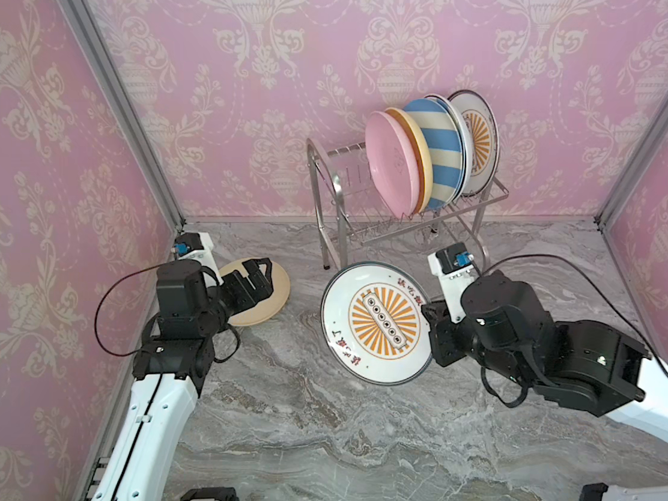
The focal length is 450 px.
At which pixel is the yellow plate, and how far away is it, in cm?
(425, 159), 73.3 cm
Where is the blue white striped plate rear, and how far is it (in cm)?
(443, 137), 79.3 cm
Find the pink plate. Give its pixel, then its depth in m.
(386, 156), 0.875 m
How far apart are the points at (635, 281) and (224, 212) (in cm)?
112.2
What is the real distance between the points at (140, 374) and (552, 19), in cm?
92.7
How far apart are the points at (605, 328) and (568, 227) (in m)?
0.855
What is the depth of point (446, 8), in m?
0.846
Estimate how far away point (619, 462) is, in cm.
83.7
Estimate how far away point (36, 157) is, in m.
0.768
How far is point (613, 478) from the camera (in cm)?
81.8
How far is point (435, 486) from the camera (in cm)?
80.9
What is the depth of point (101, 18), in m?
0.864
